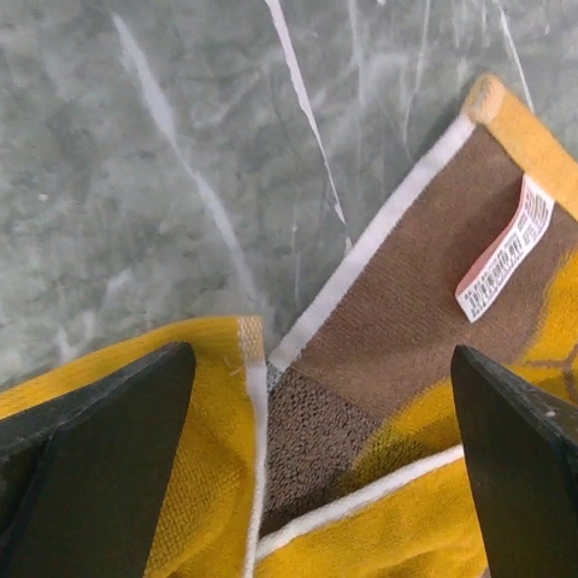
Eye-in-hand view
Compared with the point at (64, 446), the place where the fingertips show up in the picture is higher.
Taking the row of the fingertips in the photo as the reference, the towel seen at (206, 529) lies below it.
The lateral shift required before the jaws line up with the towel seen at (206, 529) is 0.034 m left.
